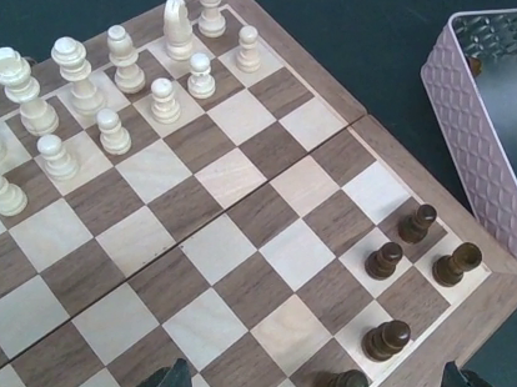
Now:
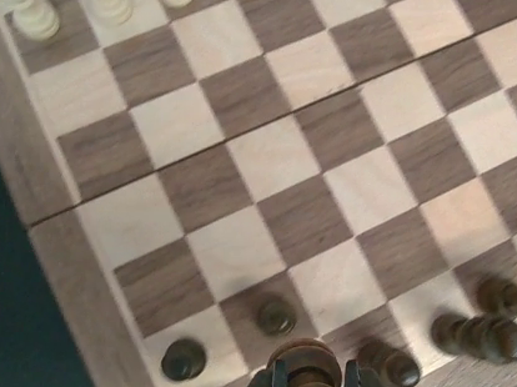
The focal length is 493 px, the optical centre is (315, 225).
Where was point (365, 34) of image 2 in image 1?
[178, 201]
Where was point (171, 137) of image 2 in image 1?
[20, 328]
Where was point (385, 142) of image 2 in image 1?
[210, 285]
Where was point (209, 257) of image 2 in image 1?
out of view
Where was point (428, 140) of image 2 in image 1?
[247, 274]
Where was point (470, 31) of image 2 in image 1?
[264, 179]
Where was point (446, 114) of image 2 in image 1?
[257, 249]
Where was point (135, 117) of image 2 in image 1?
out of view
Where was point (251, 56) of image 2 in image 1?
[84, 242]
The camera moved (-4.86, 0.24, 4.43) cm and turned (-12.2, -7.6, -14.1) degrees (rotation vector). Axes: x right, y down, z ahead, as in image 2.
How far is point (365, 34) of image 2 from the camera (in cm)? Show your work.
Match in image 1: (178, 201)
Lens distortion: small
With the camera's turn undone = (178, 201) rotated by (12.2, 7.6, 14.1) degrees = (265, 70)
Parallax in x = 265 - 365 = -100 px
Pixels from centre = 265 - 315 = -50 px
Depth = (focal length * move right - pixels from centre * move ahead) / parallax = (493 * (-4.86) - (-50) * 4.43) / (-100) = (-2395.98 - (-221.5)) / (-100) = -2174.48 / (-100) = 21.7 cm
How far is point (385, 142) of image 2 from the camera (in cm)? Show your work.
Match in image 1: (210, 285)
Lens distortion: small
With the camera's turn undone = (210, 285) rotated by (12.2, 7.6, 14.1) degrees = (278, 161)
Parallax in x = 278 - 385 = -107 px
Pixels from centre = 278 - 315 = -37 px
Depth = (focal length * move right - pixels from centre * move ahead) / parallax = (493 * (-4.86) - (-37) * 4.43) / (-107) = (-2395.98 - (-163.91)) / (-107) = -2232.07 / (-107) = 20.9 cm
